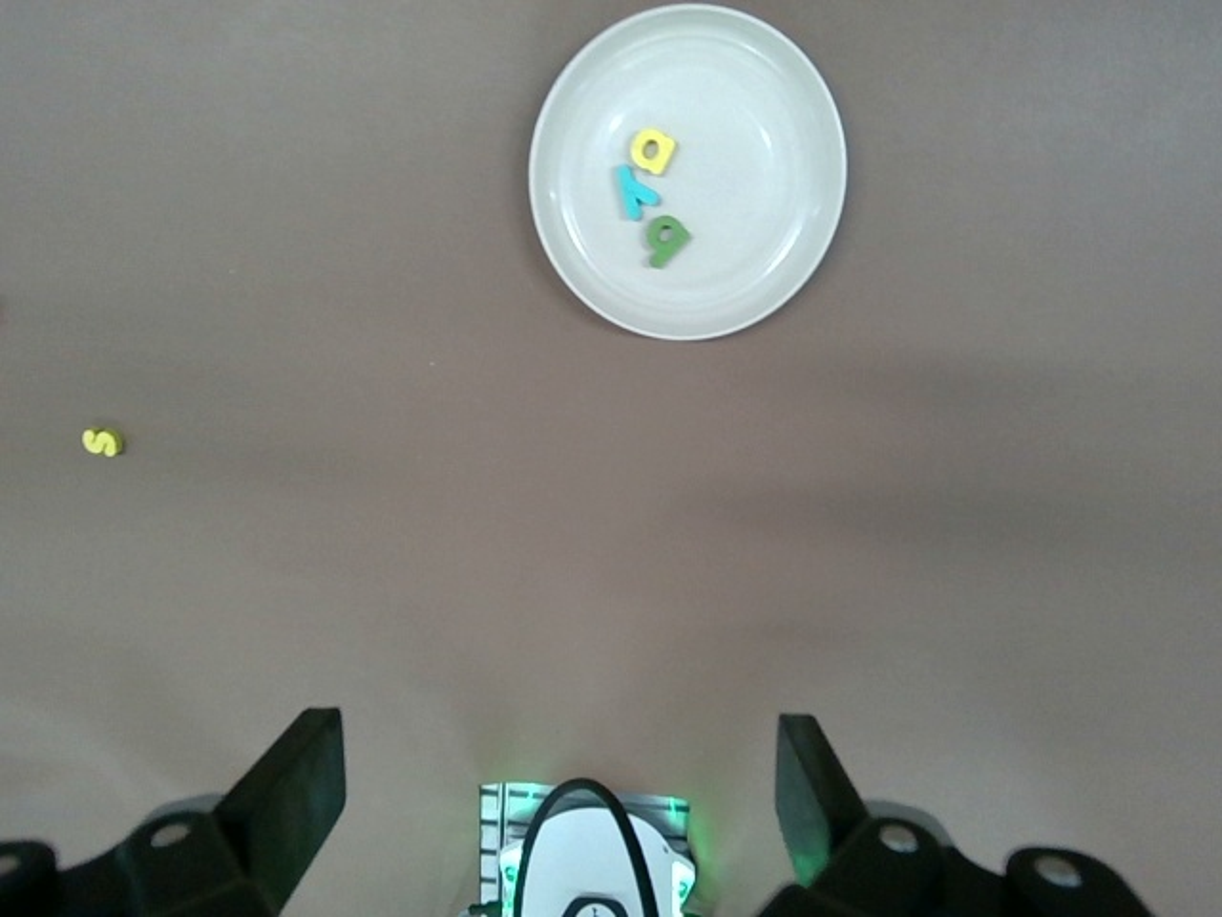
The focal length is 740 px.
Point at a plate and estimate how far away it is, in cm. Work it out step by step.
Position in the image: (686, 174)
Endpoints: (527, 172), (846, 172)
Size in the image = 846 − 527 = 319 px
Real size ≈ 19.9 cm
Depth = focal length × real size ÷ size in the image = 740 × 19.9 ÷ 319 = 46.2 cm
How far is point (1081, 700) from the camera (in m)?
0.614
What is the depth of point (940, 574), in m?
0.579
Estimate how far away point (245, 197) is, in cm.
49.8
